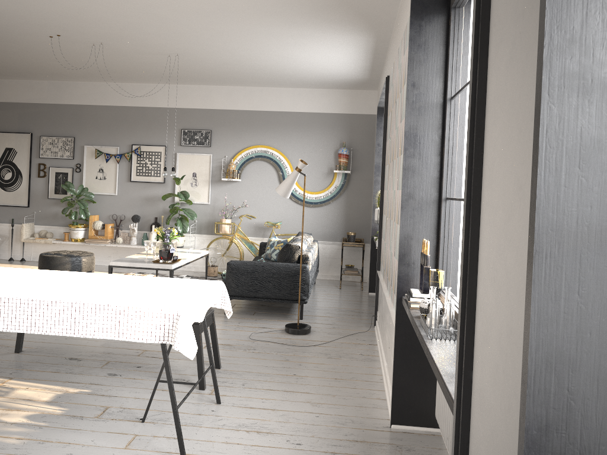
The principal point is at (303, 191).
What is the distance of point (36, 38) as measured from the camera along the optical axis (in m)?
6.04

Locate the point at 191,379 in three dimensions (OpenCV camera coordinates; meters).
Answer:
(-0.81, 1.35, 3.78)

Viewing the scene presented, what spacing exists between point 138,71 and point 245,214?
8.78 ft

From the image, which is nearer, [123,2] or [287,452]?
[287,452]

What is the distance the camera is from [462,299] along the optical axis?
4.52 ft

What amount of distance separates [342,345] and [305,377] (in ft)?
3.04

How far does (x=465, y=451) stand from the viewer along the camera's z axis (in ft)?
4.48

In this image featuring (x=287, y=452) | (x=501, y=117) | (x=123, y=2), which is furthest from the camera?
(x=123, y=2)

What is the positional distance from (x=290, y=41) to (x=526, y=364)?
204 inches

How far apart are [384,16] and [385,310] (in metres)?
2.61

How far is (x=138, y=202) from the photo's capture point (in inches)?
337

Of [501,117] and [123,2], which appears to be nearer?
[501,117]

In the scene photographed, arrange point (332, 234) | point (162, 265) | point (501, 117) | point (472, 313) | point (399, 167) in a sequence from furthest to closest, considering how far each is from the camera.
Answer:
point (332, 234), point (162, 265), point (399, 167), point (472, 313), point (501, 117)

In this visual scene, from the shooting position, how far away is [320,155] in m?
8.28

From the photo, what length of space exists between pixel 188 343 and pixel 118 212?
21.2 feet

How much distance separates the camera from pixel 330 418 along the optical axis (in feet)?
10.6

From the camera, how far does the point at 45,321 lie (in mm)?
2688

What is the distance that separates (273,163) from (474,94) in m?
7.00

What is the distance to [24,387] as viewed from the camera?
138 inches

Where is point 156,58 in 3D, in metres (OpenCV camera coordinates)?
(-1.90, -1.72, 6.78)

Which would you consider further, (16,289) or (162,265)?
(162,265)

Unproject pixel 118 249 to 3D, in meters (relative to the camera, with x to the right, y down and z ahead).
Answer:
(-3.03, 0.94, 8.58)

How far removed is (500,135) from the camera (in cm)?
122
